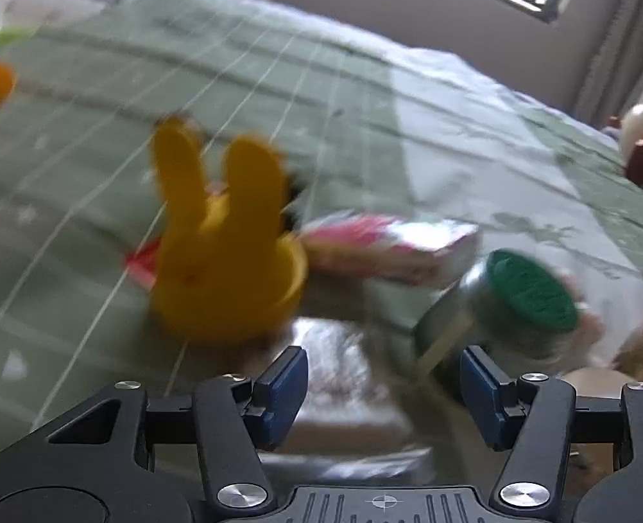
**Question:** What's the z-distance of pixel 230,110 from the camera?
A: 0.49m B: 0.28m
**Answer:** A

**Question:** What is the Euclidean distance between pixel 581,408 and pixel 143,189?
A: 0.89m B: 0.31m C: 1.49m D: 0.53m
**Answer:** B

**Question:** Pixel 124,214 closer than 0.2m to the lens?
A: No B: Yes
**Answer:** A

**Question:** Pixel 86,192 is how far from pixel 128,148?
A: 0.14m B: 0.44m C: 0.25m D: 0.08m
**Answer:** D

**Question:** Compute the depth of pixel 143,189 in camera coordinates.
A: 0.33m B: 0.69m
**Answer:** A

**Question:** What's the distance from my viewpoint to pixel 86,192?
A: 0.30m B: 1.22m C: 0.61m D: 2.46m
**Answer:** A

